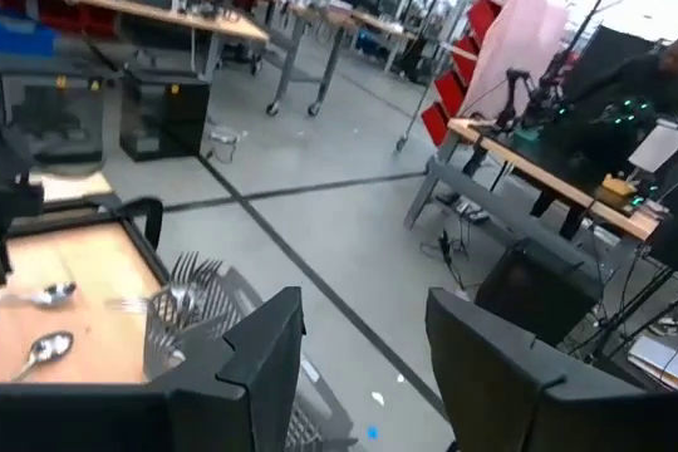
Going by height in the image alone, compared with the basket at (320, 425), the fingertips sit higher.
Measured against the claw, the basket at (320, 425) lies left.
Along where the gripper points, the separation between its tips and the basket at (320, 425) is 22.5 cm.
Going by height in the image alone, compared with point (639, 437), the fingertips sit higher.
